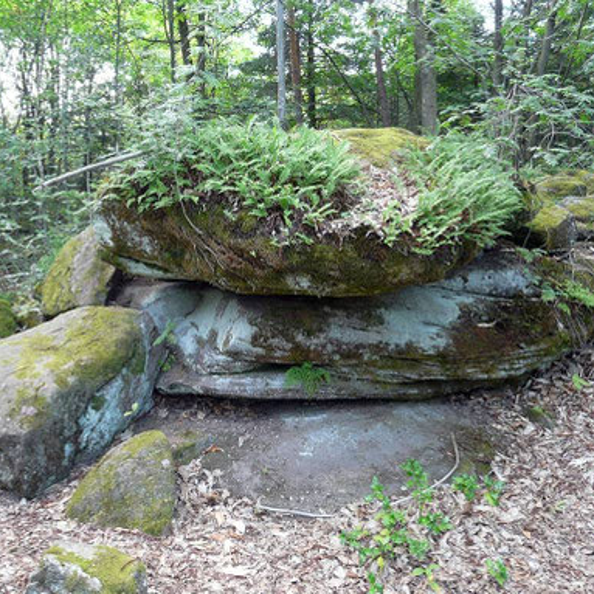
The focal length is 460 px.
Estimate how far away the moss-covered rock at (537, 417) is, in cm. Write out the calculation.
Edges: (524, 408), (554, 425)
Physical size ~ 41.1 cm
Size in pixels = sqrt((554 - 524)**2 + (425 - 408)**2) = 34 px
Distance from the camera = focal length * physical size / size in pixels = 460 * 41.1 / 34 = 556.1 cm
